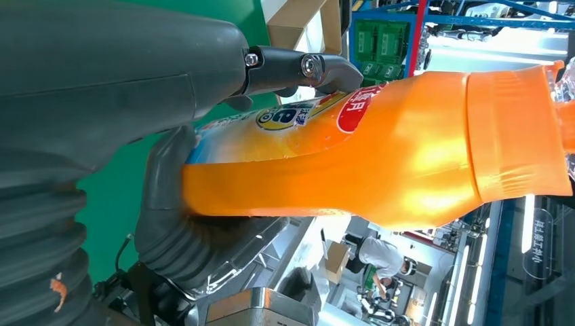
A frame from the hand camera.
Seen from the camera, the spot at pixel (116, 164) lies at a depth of fifty centimetres.
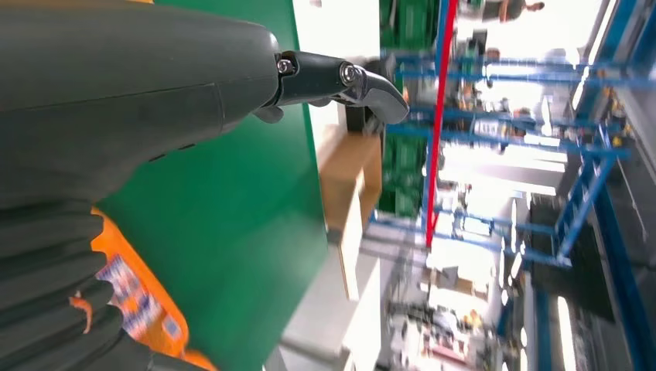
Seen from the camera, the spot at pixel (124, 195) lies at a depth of forty centimetres.
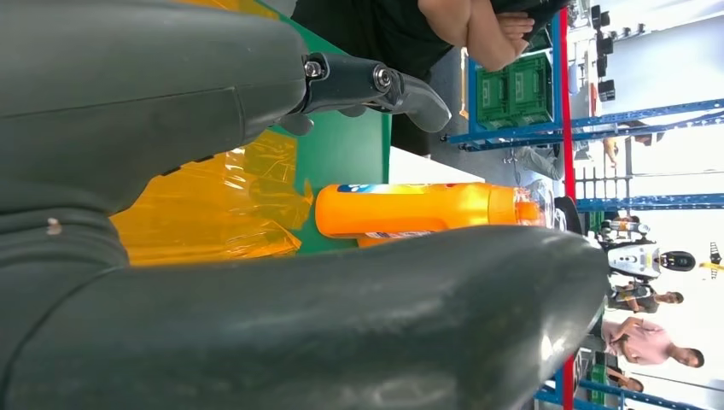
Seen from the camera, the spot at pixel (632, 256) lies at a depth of three hundred forty-nine centimetres.
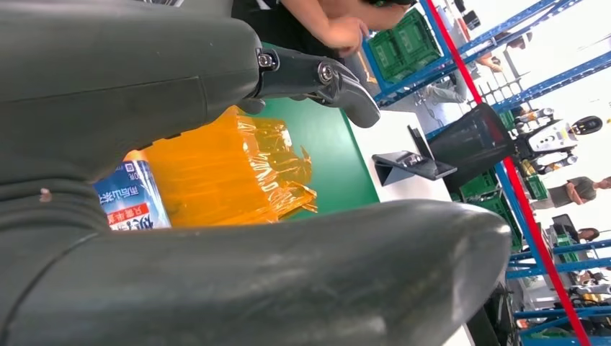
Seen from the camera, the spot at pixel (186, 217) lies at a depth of thirty-four centimetres.
